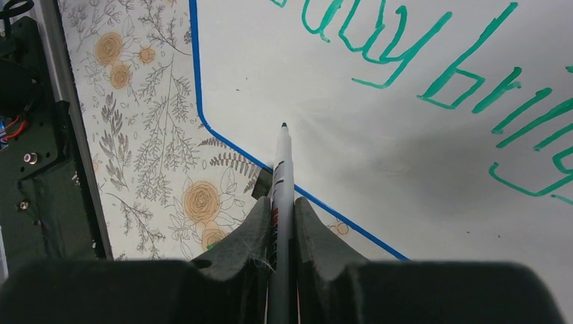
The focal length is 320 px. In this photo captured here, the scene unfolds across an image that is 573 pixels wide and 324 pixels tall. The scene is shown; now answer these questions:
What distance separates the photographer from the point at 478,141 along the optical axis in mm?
150

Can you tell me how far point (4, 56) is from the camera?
1.299 ft

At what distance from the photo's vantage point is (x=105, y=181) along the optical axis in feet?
1.12

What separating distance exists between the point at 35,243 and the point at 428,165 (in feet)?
1.33

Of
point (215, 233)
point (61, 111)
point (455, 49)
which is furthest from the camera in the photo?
point (61, 111)

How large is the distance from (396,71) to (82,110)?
35.5 centimetres

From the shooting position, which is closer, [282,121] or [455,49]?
[455,49]

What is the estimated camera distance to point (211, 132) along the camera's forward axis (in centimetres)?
30.9

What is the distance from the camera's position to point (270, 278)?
4.01 inches

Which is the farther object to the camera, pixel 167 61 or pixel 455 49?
pixel 167 61

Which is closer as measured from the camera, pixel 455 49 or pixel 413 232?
pixel 455 49

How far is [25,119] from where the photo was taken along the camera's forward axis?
369 millimetres

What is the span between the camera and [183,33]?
0.34m

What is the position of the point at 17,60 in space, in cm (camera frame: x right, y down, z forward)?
(-33.0, -12.4, 39.0)

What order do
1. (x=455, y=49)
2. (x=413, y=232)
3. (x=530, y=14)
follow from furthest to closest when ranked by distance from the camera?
(x=413, y=232), (x=455, y=49), (x=530, y=14)

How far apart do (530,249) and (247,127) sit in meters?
0.19

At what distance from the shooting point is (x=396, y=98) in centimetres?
16.1

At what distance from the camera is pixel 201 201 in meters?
0.31

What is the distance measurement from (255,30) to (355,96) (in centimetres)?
7.0

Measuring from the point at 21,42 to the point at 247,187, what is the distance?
1.158 feet

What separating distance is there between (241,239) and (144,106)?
0.29 metres

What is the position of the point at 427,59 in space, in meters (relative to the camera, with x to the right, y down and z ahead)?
(0.062, -0.045, 0.141)

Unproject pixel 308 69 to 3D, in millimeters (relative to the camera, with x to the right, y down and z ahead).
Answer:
(12, -52, 182)
